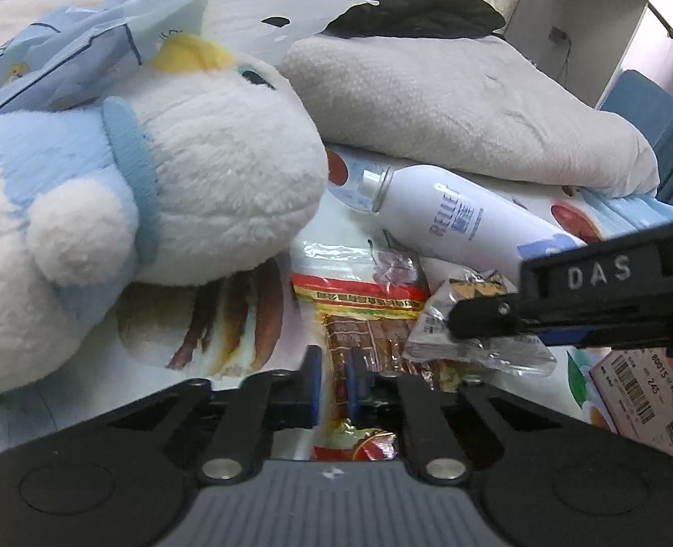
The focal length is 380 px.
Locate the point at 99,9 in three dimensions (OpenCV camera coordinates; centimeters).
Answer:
(-11.0, -12.2, 11.6)

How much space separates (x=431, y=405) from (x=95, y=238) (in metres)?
0.10

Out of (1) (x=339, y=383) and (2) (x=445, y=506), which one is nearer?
(2) (x=445, y=506)

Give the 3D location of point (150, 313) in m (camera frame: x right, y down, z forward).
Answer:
(-0.086, 0.019, 0.160)

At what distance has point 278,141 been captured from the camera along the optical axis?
13.8 centimetres

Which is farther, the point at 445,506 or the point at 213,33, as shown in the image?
the point at 213,33

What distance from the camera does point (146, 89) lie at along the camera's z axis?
119 millimetres

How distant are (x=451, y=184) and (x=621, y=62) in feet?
6.05

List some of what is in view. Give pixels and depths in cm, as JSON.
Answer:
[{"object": "red jerky pack", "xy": [361, 324], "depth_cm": 18.7}, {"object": "plush toy", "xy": [133, 193], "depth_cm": 10.5}]

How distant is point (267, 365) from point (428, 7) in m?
0.58

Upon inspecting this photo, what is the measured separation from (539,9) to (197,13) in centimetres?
206.1

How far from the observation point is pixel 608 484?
46mm

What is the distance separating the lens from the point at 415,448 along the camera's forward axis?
6.7 centimetres

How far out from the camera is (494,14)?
560 millimetres

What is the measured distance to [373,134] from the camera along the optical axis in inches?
11.97

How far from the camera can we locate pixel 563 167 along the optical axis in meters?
0.37

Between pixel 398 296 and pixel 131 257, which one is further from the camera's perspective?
pixel 398 296

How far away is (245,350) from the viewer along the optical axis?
0.538 ft
